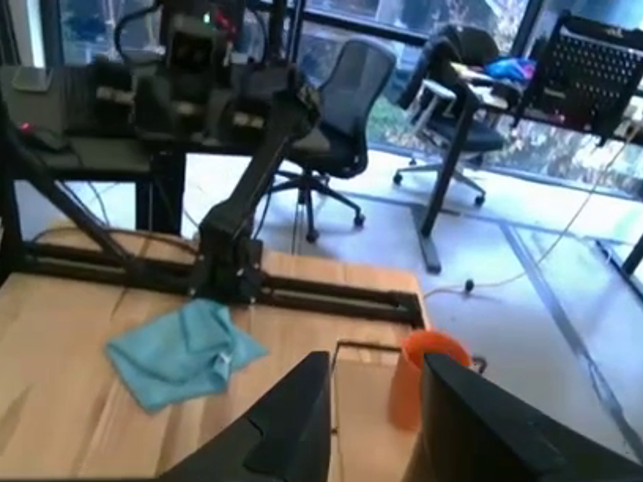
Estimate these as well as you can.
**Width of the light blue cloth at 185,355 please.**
roughly 20.3 cm

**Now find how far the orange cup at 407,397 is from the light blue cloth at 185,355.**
roughly 38.9 cm

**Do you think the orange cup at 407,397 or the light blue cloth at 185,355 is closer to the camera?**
the orange cup

